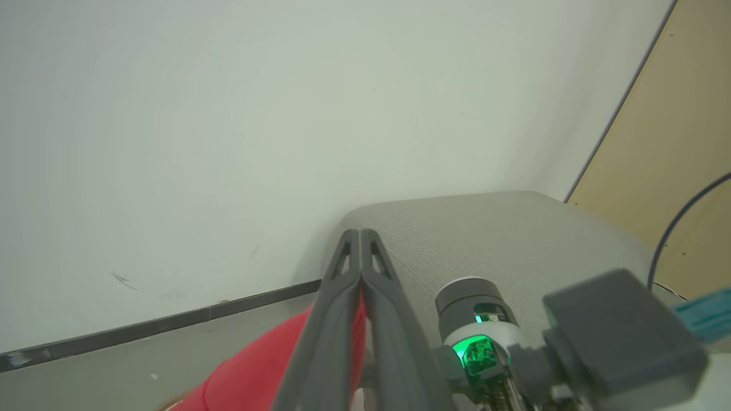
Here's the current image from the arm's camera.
Tell me how far into the scene the point at (x=557, y=135) sits, measured from the camera.
48.0 in
Give me the depth of the point at (x=359, y=59).
22.9 in
If I drew a straight line from the point at (x=557, y=135) to the point at (x=351, y=224), how long would it be?
43.2 in
How far does the camera sit from the point at (x=663, y=208)?
50.9 in
Is the camera more than 10 in away from the point at (x=468, y=266)? True or false?
true
How much distance separates the camera from the point at (x=536, y=218)?
32.6 in
Work out how far the point at (x=351, y=224) is from the camera's viewpoint.
25.6 in
Please tell me the depth of the point at (x=385, y=152) as seen from the camera.
29.1 in
